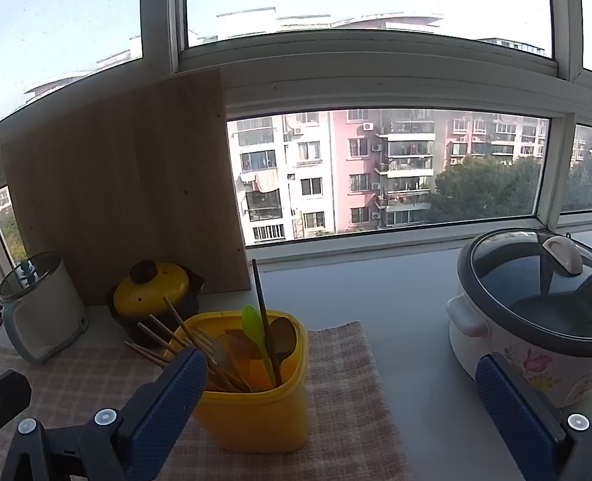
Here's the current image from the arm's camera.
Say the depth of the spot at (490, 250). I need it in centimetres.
The camera is 39.2 cm from the spot at (490, 250).
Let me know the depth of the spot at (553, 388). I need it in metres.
I'd say 0.252 m.
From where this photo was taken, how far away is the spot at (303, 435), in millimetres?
318 mm from the camera.
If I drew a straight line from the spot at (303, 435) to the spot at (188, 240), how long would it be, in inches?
About 16.0 in.
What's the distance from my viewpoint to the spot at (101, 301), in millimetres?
Roughly 636 mm.
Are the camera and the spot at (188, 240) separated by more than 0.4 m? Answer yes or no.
yes
